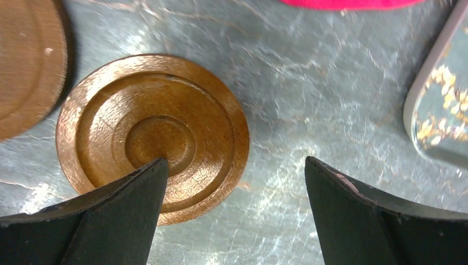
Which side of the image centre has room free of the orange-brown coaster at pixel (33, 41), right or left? right
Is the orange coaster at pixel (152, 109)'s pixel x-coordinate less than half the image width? yes
